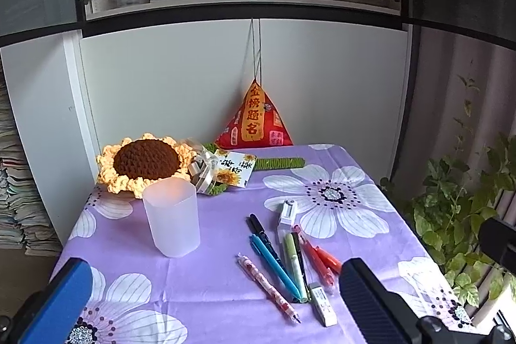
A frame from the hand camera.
Someone directly behind the camera, looking where it looks, wants to face the cup. Should they turn left or right?
Options: left | right
Answer: left
If you ran np.flipud on the photo, which side would the cup appear on, right or left?
Options: right | left
Answer: left
